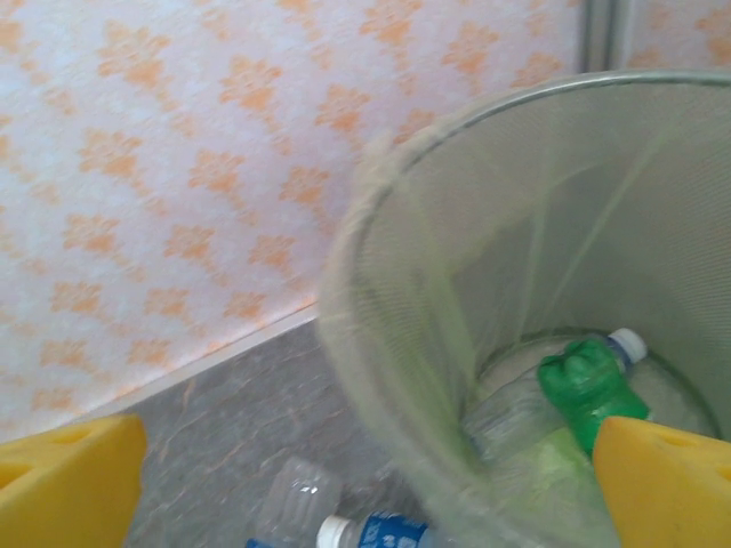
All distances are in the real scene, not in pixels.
Between the spot at pixel (x=412, y=513) and the spot at pixel (x=523, y=298), the distance is twenty-two centimetres.
The range from the camera to the spot at pixel (x=412, y=513) is forty-one centimetres.
The spot at pixel (x=545, y=166) lies at roughly thirty-one centimetres from the camera.
The direct distance between the spot at pixel (x=657, y=199) and the spot at pixel (x=604, y=356) works out to thirteen centimetres.
The depth of the spot at pixel (x=523, y=298) is forty-one centimetres.
